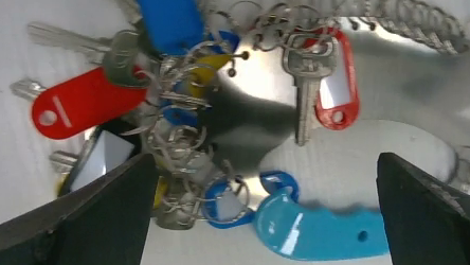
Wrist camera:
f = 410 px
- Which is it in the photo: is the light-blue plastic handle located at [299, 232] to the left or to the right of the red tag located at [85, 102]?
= right
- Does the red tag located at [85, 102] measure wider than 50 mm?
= No
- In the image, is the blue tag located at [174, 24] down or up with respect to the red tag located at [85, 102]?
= up
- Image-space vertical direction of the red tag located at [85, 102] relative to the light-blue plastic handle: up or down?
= up
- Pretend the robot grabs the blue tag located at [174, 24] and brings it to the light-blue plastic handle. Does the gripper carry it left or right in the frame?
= right
